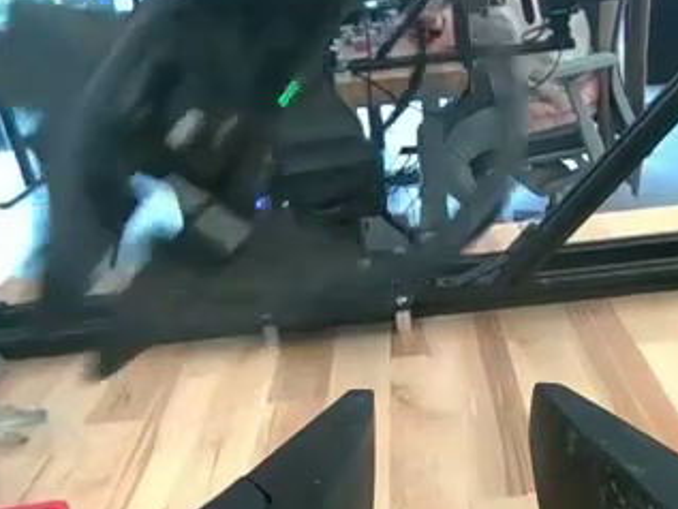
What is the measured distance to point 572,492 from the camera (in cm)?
8.4

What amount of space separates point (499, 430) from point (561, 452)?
34.7 centimetres

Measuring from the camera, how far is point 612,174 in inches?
20.08

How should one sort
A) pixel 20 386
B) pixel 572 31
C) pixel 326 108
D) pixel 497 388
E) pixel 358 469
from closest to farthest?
pixel 358 469, pixel 497 388, pixel 326 108, pixel 20 386, pixel 572 31

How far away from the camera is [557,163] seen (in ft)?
7.263

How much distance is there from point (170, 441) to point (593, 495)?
0.424 meters

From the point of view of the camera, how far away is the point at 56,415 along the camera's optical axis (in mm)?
518

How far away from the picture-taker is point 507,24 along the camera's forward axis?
1883 mm

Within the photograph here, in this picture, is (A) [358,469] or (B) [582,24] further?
(B) [582,24]

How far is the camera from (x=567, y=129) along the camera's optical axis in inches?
84.09

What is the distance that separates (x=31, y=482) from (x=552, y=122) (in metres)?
1.971

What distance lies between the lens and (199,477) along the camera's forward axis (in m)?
0.424

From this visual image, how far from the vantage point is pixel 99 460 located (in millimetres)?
458

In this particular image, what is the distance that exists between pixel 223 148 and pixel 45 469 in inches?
12.26

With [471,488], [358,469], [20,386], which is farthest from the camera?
[20,386]

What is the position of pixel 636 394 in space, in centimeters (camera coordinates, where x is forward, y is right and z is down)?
(42.7, 19.2, 9.0)

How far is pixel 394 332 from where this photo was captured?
0.553 meters

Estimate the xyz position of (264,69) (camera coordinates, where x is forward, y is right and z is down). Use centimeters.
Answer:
(24.4, -2.5, -6.3)

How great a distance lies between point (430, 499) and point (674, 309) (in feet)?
0.886

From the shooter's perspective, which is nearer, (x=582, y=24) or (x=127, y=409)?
(x=127, y=409)

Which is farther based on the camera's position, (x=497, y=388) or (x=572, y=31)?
(x=572, y=31)

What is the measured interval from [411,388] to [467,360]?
0.050 meters

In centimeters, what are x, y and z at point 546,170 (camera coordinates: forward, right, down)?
(225.0, 68.5, -27.8)
